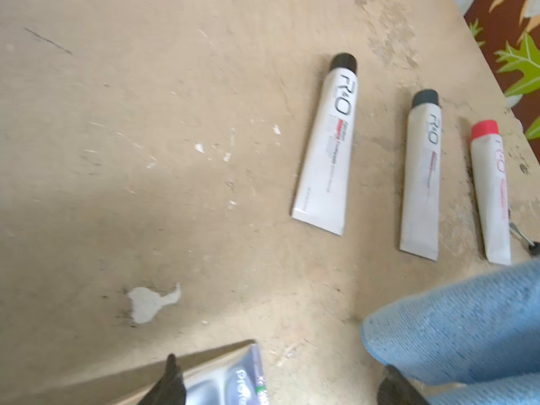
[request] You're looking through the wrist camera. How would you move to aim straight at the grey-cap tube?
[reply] Right 5.4 inches; up 0.2 inches.
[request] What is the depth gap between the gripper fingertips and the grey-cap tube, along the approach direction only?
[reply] 8.2 inches.
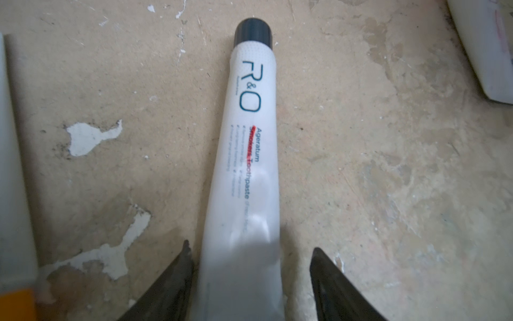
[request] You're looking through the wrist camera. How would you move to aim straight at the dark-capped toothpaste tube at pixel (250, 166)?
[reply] Left 0.1 inches; up 1.6 inches.
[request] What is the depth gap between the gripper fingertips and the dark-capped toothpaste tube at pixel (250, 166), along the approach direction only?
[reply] 0.8 inches.
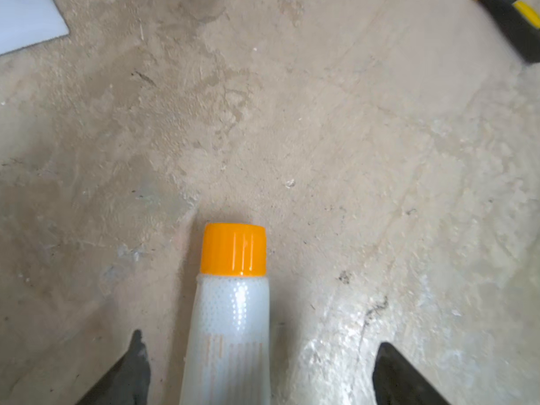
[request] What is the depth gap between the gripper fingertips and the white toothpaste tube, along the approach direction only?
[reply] 0.4 inches.
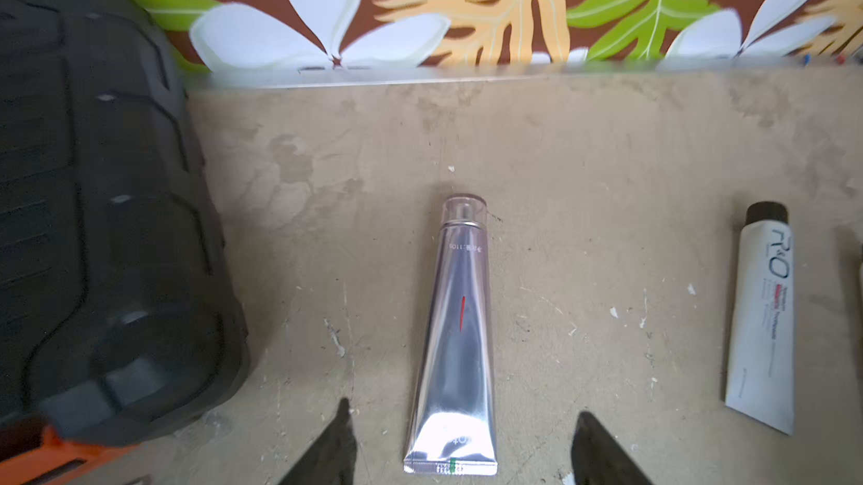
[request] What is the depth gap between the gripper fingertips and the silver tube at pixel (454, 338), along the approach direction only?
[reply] 4.1 inches.
